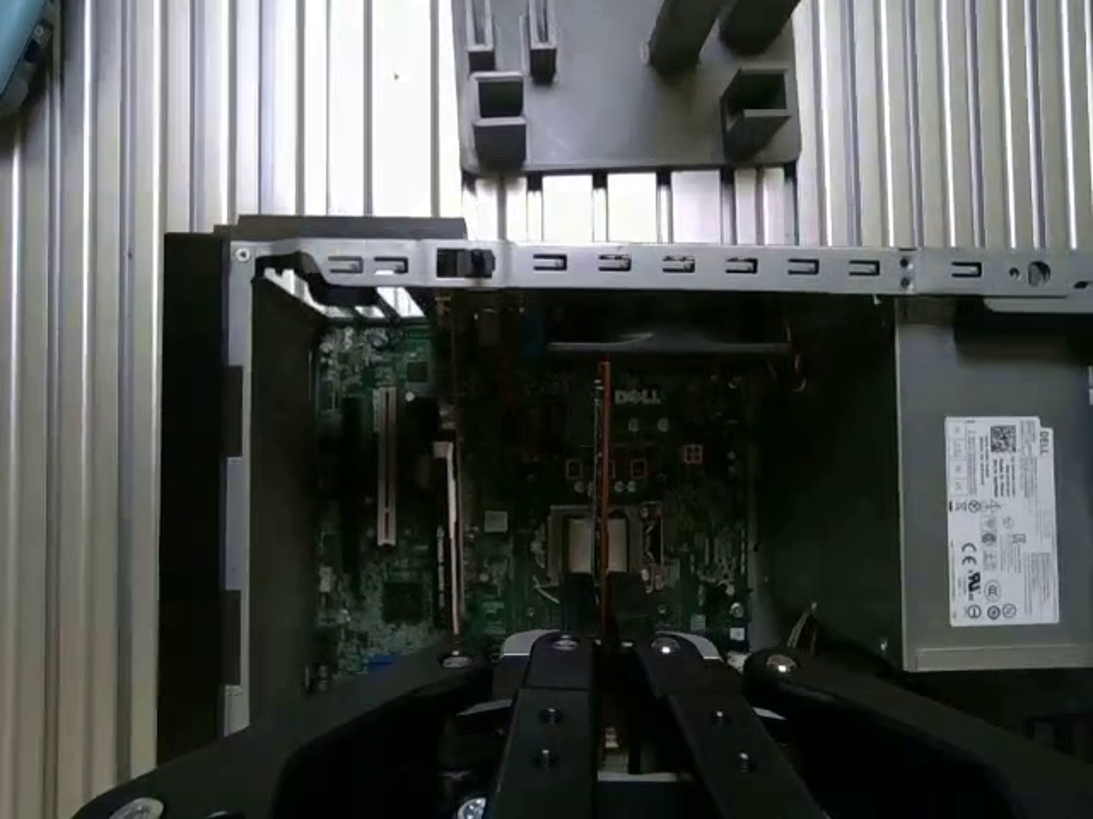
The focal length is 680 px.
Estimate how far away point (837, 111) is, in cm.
41.3
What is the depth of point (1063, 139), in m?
0.420
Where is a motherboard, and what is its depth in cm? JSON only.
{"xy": [480, 502], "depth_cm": 38.5}
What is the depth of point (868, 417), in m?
0.272
